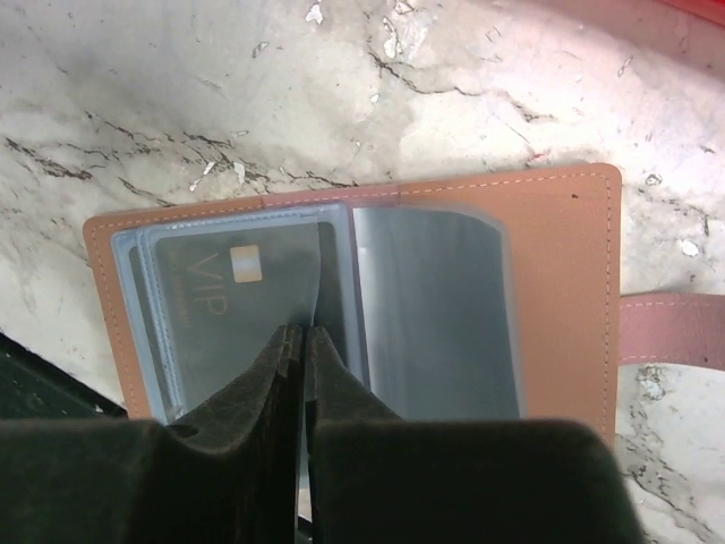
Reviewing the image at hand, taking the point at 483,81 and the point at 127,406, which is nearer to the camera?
the point at 483,81

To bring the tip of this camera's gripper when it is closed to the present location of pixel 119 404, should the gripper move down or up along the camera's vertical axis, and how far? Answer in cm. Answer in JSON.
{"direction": "down", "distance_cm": 2.9}

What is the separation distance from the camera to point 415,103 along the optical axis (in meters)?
0.14

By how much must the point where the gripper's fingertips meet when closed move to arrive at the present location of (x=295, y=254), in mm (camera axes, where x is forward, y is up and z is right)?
(-3, 25, -3)

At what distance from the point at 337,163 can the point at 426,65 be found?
0.04 meters

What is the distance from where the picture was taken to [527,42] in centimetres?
13.6

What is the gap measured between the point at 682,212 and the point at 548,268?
0.04 metres

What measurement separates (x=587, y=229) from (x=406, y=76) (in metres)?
0.07

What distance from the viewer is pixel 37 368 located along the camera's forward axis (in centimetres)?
17.3

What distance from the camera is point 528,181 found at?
0.14m

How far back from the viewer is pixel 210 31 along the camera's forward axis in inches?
5.44

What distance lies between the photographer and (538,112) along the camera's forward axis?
14.1cm

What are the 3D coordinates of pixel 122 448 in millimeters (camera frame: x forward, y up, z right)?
(31, -12, -16)

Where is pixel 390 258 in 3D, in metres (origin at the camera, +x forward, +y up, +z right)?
(0.146, 0.004, 0.008)

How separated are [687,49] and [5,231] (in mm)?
213

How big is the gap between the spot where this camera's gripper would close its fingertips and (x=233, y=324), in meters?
0.02

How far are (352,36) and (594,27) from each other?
0.210ft

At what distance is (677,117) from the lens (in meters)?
0.14

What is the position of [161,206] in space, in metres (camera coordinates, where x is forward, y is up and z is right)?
(0.153, 0.021, -0.065)

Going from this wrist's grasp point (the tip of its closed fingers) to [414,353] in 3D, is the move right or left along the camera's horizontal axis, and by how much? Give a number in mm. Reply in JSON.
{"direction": "right", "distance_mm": 33}

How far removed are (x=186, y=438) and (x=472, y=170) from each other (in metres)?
0.11

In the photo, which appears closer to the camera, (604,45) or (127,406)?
(604,45)

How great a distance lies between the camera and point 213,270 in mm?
148

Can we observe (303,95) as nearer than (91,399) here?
Yes

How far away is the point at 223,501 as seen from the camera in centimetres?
4.9
